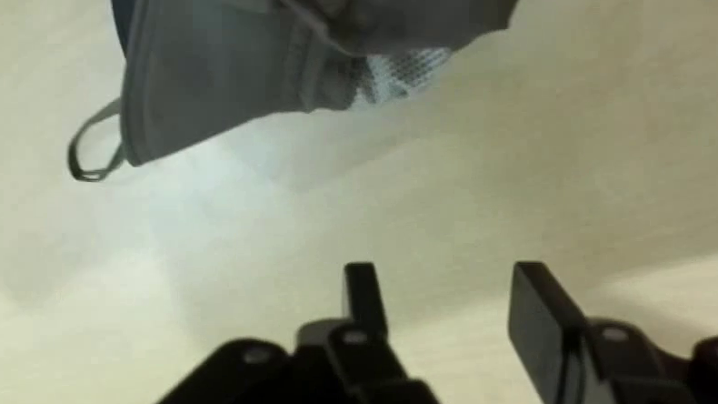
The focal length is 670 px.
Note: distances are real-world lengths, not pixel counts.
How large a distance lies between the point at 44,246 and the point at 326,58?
265 millimetres

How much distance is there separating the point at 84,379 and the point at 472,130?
14.11 inches

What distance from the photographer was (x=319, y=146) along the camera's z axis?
0.390 m

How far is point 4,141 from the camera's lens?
0.431 metres

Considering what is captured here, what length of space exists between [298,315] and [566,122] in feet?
0.680

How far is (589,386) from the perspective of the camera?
12.2 cm

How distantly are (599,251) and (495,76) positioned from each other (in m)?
0.116

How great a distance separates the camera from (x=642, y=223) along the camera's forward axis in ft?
1.214

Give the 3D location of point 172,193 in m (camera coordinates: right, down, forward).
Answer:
(-0.120, -0.005, 0.422)

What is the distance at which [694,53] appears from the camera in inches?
13.08

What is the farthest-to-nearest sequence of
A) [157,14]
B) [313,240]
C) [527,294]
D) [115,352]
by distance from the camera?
[115,352] → [313,240] → [157,14] → [527,294]

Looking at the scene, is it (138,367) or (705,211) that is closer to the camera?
(705,211)

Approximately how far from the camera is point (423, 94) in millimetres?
366

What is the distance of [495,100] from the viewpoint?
0.359 meters

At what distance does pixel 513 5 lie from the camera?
31.8cm

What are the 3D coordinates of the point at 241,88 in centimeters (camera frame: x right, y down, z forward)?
(-5.8, -5.5, 33.0)

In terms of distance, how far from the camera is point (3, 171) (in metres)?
0.441

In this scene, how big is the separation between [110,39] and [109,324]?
0.209 meters

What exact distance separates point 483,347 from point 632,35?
0.200 m

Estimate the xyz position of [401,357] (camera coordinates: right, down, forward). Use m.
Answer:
(0.028, 0.103, 0.438)

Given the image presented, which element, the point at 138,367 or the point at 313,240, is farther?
the point at 138,367

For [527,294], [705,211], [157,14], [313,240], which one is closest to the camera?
[527,294]

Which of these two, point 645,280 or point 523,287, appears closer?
point 523,287
